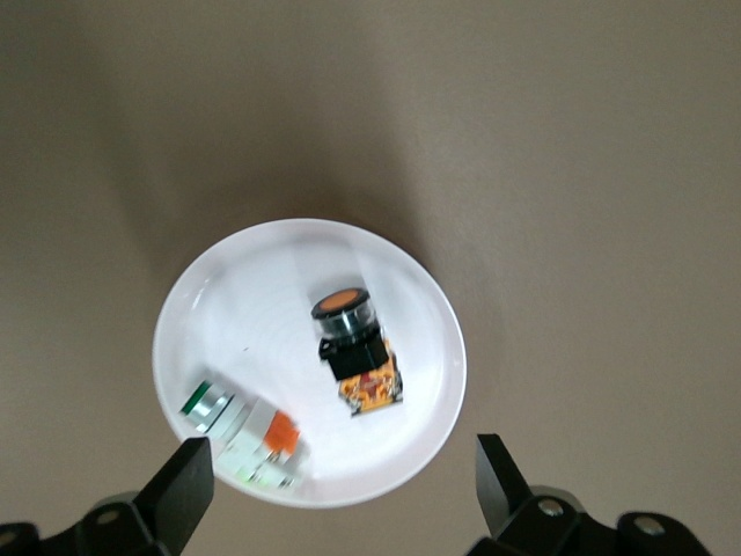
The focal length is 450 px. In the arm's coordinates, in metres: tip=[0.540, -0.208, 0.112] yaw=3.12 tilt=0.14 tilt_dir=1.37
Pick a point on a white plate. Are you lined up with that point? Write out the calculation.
White plate: at (210, 304)
Going straight down, the gripper lands at: (356, 348)
Offset right in the image ≈ -0.086 m
Offset up in the image ≈ 0.019 m
Image right, in the arm's axes = (cos(yaw), sin(yaw)) = (cos(3.12), sin(3.12)) = (-1.000, 0.022)
Image up, in the arm's axes = (-sin(yaw), cos(yaw)) = (-0.022, -1.000)
Move = offset right × image right + offset up × image up = -0.086 × (-1.000, 0.022) + 0.019 × (-0.022, -1.000) = (0.086, -0.021) m
New position = tip + move = (0.540, -0.208) + (0.086, -0.021) = (0.626, -0.229) m
Distance to move = √(0.086² + (-0.021)²) = 0.089 m
Lined up (within 0.02 m)? 0.089 ≥ 0.02, so no
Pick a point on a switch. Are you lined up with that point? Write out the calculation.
Switch: at (353, 345)
Going straight down, the gripper lands at: (356, 348)
Offset right in the image ≈ -0.001 m
Offset up in the image ≈ 0.001 m
Image right, in the arm's axes = (cos(yaw), sin(yaw)) = (cos(3.12), sin(3.12)) = (-1.000, 0.022)
Image up, in the arm's axes = (-sin(yaw), cos(yaw)) = (-0.022, -1.000)
Move = offset right × image right + offset up × image up = -0.001 × (-1.000, 0.022) + 0.001 × (-0.022, -1.000) = (0.001, -0.001) m
New position = tip + move = (0.540, -0.208) + (0.001, -0.001) = (0.541, -0.209) m
Distance to move = √(0.001² + (-0.001)²) = 0.001 m
Lined up (within 0.02 m)? 0.001 < 0.02, so yes
